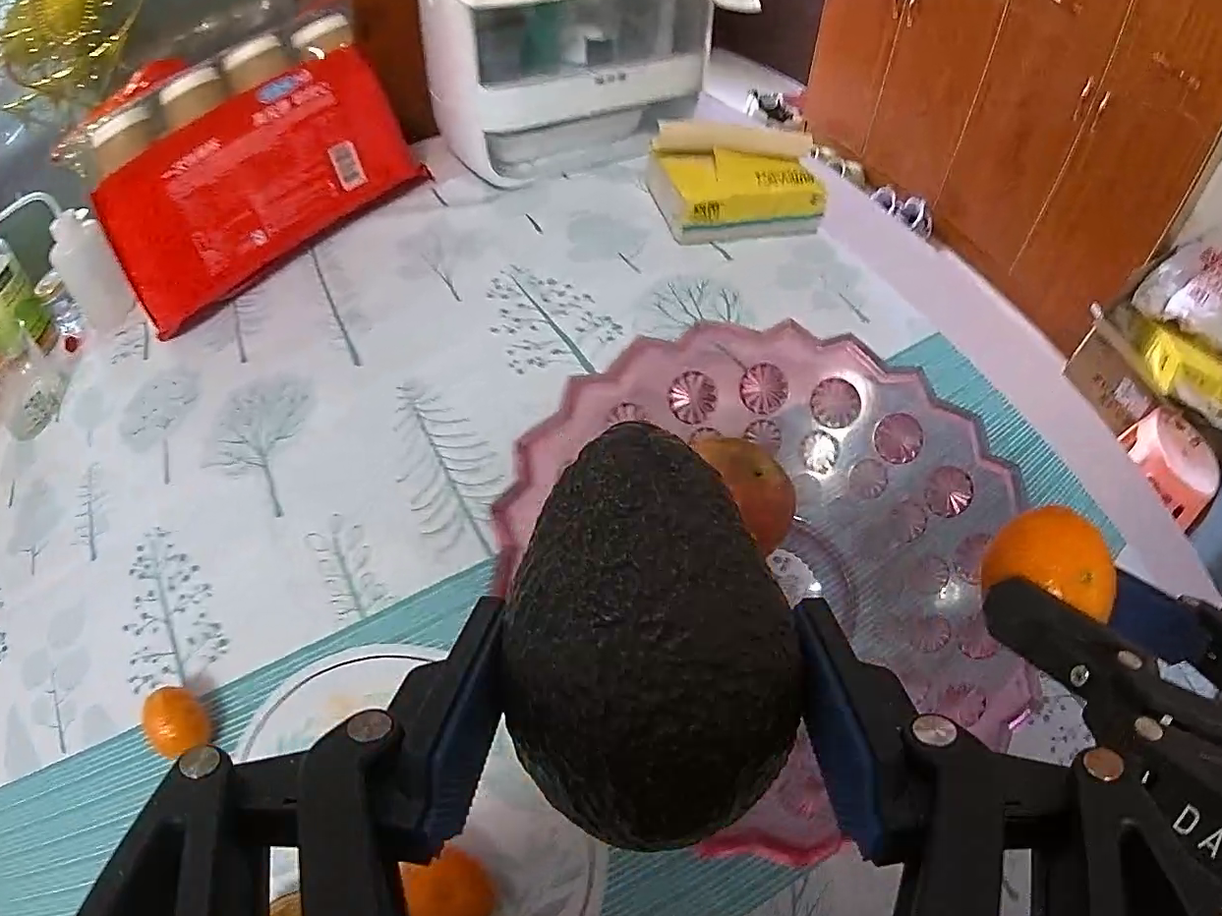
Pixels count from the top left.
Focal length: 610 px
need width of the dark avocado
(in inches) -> 2.1
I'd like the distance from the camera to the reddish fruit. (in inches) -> 11.4
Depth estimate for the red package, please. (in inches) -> 15.4
